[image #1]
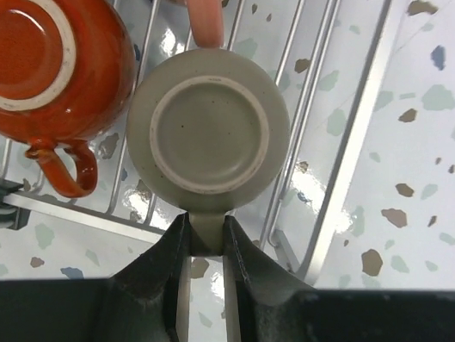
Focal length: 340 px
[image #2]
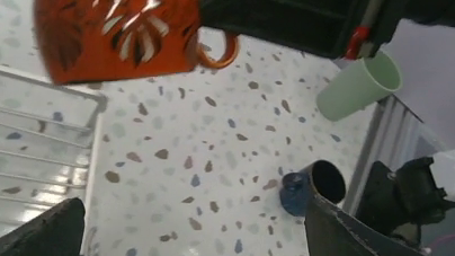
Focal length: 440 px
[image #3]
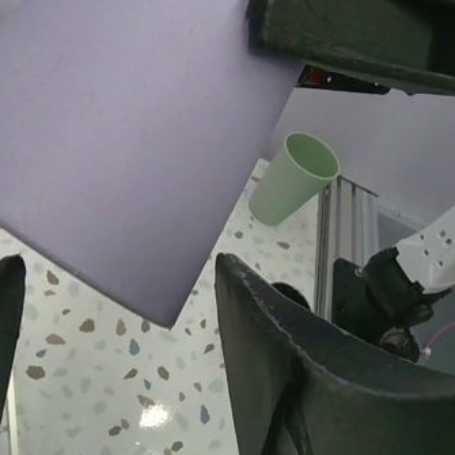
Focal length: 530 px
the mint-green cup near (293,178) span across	8 centimetres.
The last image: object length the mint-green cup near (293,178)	14 centimetres.
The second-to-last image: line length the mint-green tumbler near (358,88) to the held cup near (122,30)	58 centimetres.
